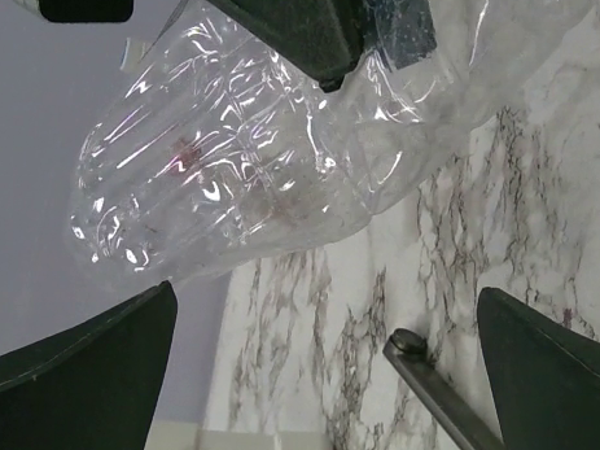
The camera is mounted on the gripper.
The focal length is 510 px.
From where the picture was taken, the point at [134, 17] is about 27.1 in away.
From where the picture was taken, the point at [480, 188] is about 13.6 in away.
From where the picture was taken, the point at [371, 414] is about 15.6 in away.
